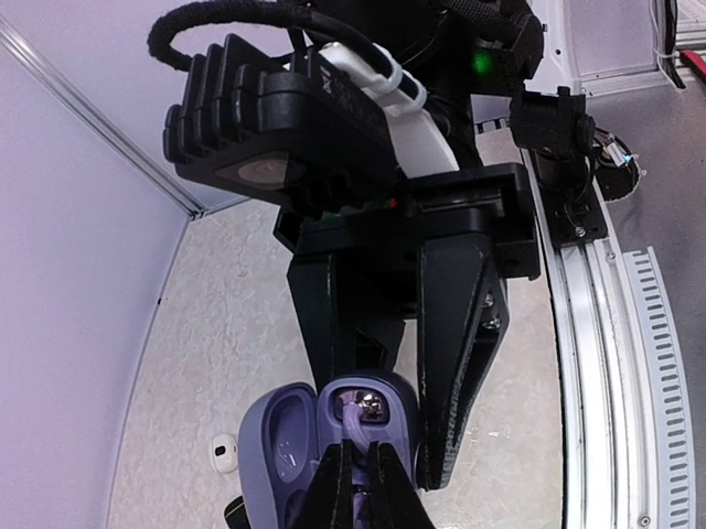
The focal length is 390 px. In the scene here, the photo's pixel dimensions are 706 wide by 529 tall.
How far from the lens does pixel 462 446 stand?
0.35m

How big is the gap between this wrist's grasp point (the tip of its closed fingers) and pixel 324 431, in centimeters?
1.3

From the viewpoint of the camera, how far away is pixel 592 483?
0.27 metres

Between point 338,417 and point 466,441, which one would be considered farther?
point 466,441

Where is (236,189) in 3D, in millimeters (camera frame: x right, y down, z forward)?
(-29, -19, 91)

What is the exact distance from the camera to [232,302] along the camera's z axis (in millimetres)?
624

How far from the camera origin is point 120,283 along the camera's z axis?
27.42 inches

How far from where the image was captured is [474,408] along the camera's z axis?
0.36 m

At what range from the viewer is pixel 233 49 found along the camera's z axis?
6.3cm

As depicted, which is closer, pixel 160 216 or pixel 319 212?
pixel 319 212

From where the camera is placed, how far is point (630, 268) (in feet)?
1.14

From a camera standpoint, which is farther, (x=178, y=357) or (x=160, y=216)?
(x=160, y=216)

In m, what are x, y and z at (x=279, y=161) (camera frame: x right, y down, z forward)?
(-0.015, -0.021, 0.077)

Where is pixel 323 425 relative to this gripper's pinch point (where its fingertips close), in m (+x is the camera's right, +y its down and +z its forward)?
(-0.010, -0.006, 0.009)

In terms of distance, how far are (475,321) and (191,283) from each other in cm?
69.7

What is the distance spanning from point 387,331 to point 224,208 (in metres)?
0.73

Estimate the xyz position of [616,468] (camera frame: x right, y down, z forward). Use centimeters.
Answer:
(23.7, 18.5, 26.3)

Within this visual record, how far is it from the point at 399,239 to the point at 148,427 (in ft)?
2.13

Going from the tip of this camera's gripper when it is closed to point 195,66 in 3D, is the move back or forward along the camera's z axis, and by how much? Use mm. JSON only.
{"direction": "back", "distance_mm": 27}

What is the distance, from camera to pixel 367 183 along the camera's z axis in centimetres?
9.2

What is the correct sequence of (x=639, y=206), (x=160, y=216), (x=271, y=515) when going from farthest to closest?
(x=160, y=216), (x=639, y=206), (x=271, y=515)

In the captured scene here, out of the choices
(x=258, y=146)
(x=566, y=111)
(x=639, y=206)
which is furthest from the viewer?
(x=639, y=206)

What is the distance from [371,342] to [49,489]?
0.72m

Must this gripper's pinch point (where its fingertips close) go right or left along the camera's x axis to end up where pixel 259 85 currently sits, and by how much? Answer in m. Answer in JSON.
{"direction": "left", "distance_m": 0.018}

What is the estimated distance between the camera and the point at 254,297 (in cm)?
60.4

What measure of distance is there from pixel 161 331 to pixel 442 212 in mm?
708

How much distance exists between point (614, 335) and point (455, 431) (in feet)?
1.01
